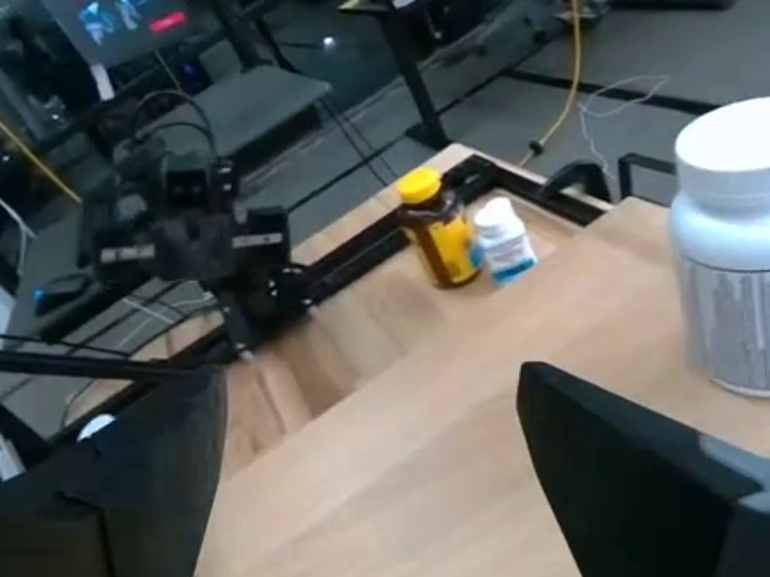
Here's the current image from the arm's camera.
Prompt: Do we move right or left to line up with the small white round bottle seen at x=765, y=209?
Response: right

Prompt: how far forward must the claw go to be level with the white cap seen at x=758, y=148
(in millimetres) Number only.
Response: 121

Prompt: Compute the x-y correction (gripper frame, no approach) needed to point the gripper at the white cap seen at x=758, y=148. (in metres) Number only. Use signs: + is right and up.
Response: +0.151, +0.031

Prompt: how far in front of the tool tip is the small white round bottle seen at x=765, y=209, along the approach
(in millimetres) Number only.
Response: 115

